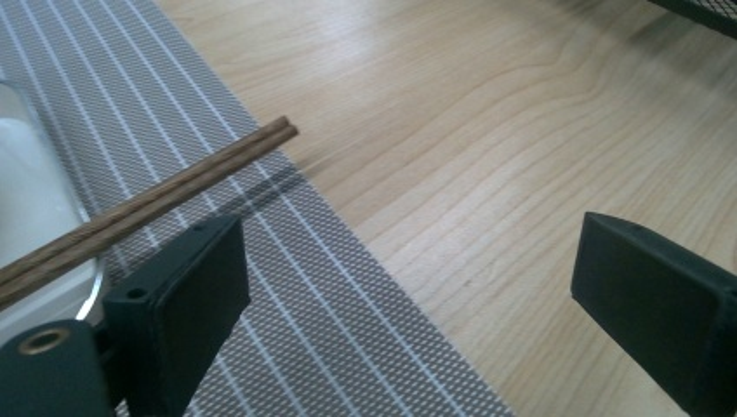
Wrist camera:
Operator: Please tell me the depth of the point at (421,89) as seen from the camera. Measure in m. Leave out the unit.
Robot: 0.197
Operator: I want to know how far the point at (668,87) is from the point at (318,294). Measure in m. Leave out the unit.
Robot: 0.210
Operator: Along the viewing direction, how far away is the point at (244,68) in m? Leave out the unit.
Robot: 0.206
Operator: How far does the camera sit from the point at (226,198) in m? Leave out the unit.
Robot: 0.162
